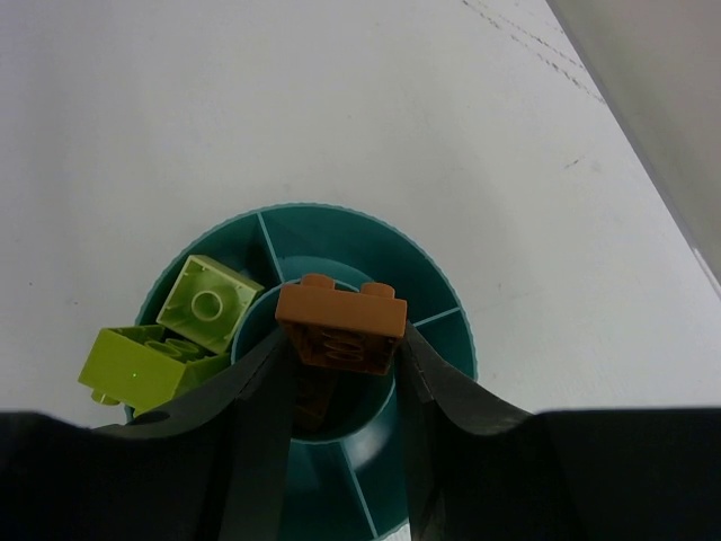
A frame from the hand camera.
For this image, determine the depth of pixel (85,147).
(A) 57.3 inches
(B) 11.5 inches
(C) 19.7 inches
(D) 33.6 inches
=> (B)
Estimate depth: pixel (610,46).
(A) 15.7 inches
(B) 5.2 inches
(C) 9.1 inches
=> (A)
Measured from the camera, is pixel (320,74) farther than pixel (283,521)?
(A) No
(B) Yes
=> (B)
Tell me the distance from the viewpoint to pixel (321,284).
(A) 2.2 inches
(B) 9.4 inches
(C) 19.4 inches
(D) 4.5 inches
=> (D)
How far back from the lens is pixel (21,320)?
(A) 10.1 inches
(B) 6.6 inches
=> (A)
